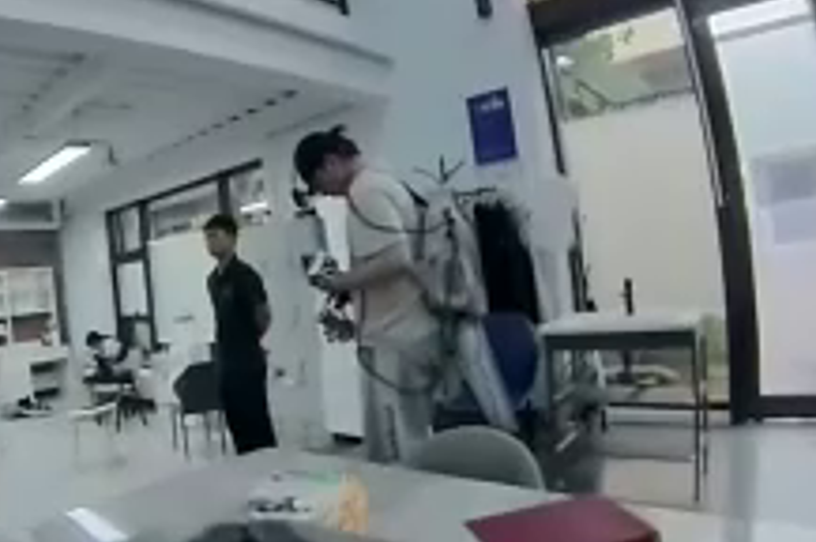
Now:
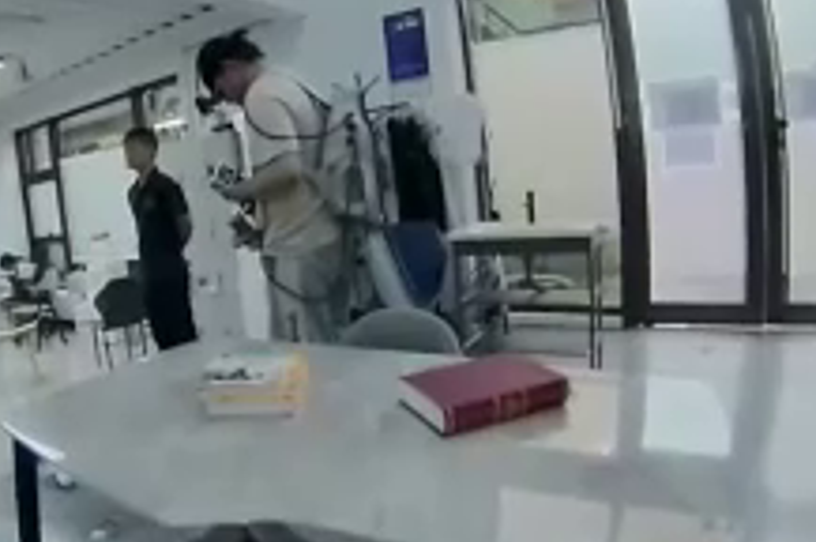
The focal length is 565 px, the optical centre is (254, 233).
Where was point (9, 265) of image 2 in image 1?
[95, 342]
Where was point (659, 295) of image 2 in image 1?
[770, 387]
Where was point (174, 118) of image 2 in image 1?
[258, 202]
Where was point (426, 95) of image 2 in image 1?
[515, 178]
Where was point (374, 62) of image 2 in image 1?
[459, 145]
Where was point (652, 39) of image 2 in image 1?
[750, 108]
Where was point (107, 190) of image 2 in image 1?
[192, 272]
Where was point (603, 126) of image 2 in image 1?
[703, 204]
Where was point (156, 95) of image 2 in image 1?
[243, 180]
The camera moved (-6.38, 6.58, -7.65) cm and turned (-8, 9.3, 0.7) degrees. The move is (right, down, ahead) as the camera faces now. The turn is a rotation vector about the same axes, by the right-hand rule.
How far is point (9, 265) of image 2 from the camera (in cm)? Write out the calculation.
Same point in image 1: (95, 342)
Lens distortion: too large to triangulate
Estimated depth ≈ 512.6 cm
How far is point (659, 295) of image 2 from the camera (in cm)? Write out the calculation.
Same point in image 1: (770, 387)
Lens distortion: too large to triangulate
Estimated depth ≈ 313.7 cm
